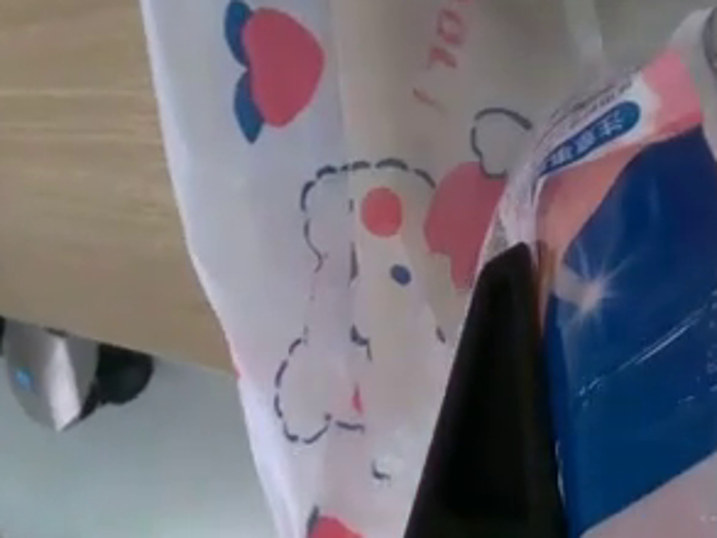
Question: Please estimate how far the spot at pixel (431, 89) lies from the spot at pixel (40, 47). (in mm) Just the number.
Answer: 210

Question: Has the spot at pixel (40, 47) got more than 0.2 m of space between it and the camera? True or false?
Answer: true

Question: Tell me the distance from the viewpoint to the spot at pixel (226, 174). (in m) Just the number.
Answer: 0.192

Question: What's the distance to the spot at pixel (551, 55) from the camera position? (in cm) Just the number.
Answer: 21.3

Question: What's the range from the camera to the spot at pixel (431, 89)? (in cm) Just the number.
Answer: 24.1

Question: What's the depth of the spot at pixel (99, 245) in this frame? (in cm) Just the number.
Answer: 38.4

